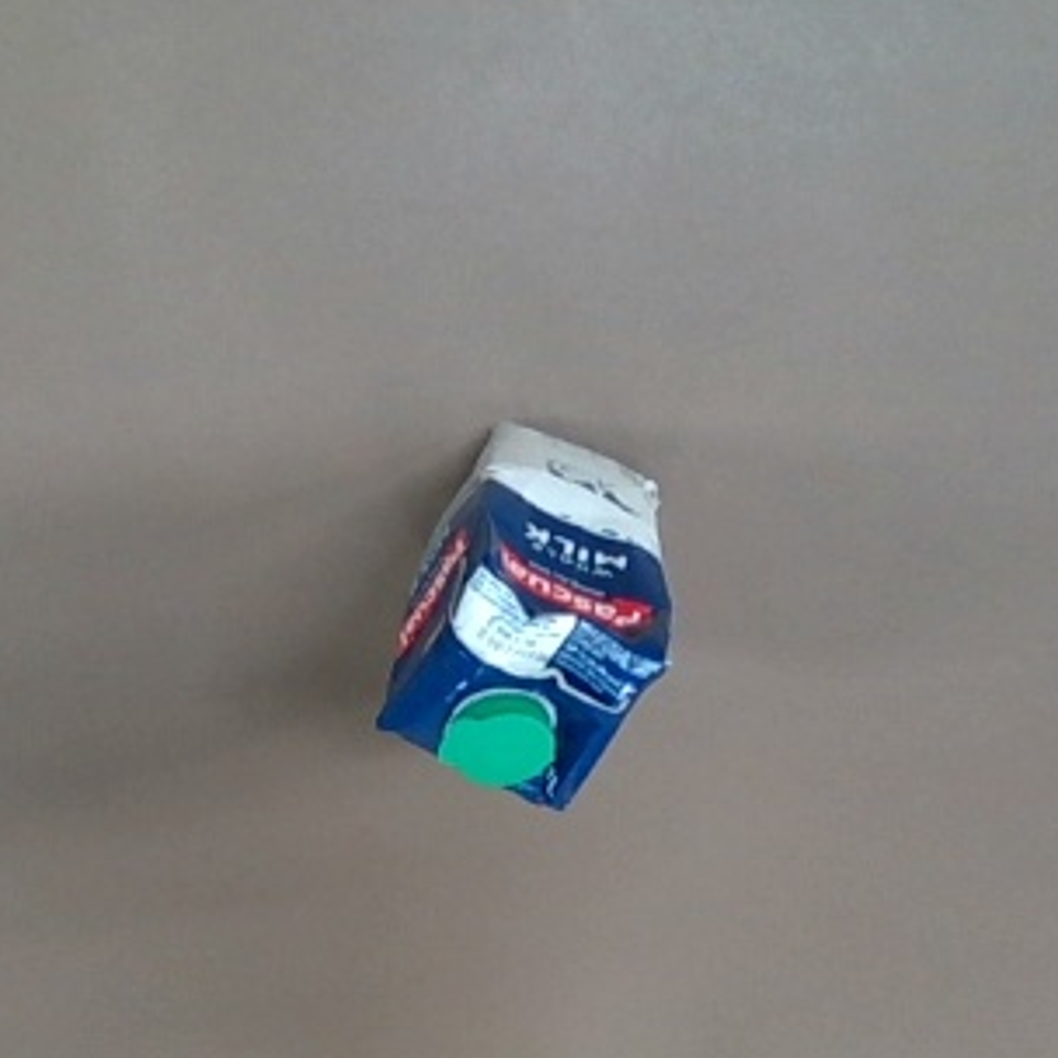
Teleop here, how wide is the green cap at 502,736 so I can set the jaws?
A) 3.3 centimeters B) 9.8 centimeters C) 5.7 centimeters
A)
